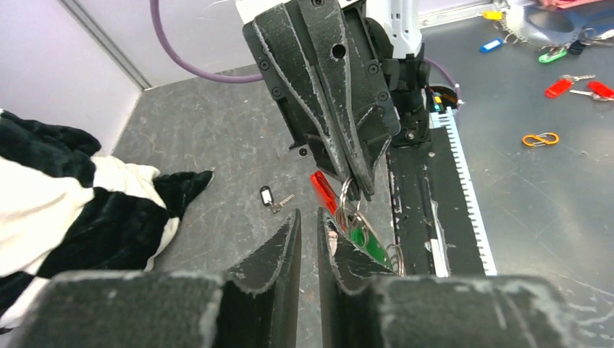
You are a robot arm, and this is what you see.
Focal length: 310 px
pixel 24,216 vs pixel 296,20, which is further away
pixel 24,216

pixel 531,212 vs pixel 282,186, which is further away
pixel 282,186

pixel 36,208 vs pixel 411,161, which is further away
pixel 411,161

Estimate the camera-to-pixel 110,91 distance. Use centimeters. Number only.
88

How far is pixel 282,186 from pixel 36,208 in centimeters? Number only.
37

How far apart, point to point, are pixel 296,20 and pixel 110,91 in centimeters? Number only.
92

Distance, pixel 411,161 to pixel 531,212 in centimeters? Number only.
20

